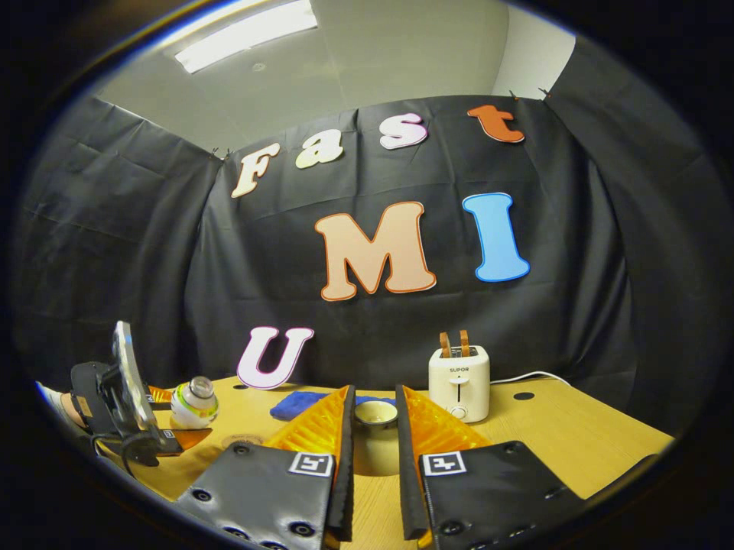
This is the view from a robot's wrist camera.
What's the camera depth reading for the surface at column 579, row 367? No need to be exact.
about 468 mm

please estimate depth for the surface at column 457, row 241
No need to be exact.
about 711 mm

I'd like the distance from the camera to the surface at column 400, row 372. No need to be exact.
about 708 mm

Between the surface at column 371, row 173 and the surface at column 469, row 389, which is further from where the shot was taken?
the surface at column 371, row 173

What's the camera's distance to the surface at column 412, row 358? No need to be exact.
about 701 mm

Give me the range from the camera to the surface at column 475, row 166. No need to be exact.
about 757 mm

